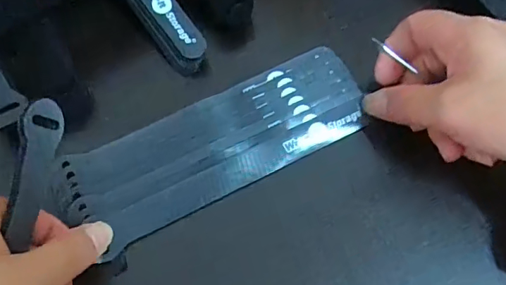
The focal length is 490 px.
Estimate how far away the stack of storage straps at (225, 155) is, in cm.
31.5
